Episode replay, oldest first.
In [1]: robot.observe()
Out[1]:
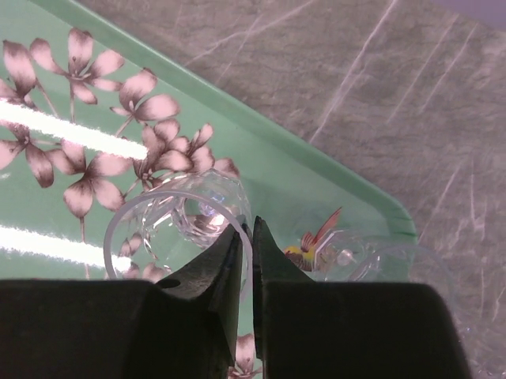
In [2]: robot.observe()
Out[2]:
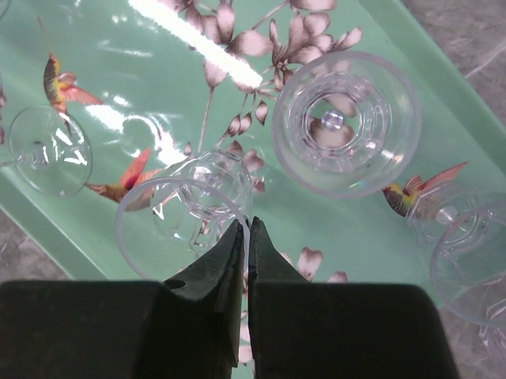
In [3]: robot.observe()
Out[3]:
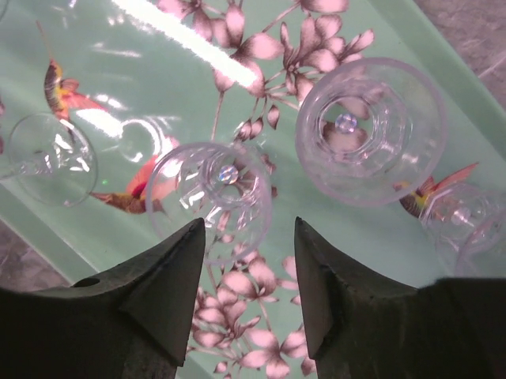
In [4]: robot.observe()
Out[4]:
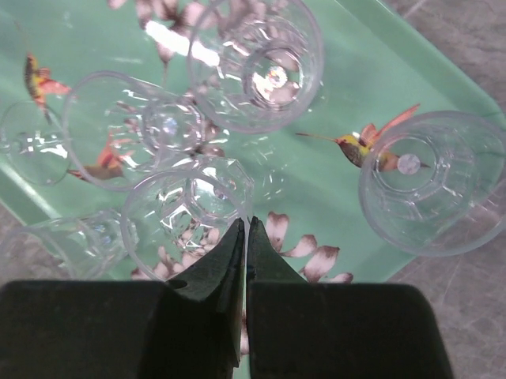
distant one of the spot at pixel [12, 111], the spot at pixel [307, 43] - The spot at pixel [12, 111].
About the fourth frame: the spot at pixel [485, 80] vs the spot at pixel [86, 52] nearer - The spot at pixel [485, 80].
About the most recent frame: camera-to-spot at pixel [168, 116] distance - 22.9cm.
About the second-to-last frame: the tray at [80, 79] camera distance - 21.9cm.
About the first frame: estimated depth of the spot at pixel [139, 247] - 20.5cm.
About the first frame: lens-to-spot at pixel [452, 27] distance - 22.0cm.
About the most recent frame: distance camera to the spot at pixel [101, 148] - 25.3cm.
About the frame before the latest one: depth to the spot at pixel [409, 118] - 19.6cm.
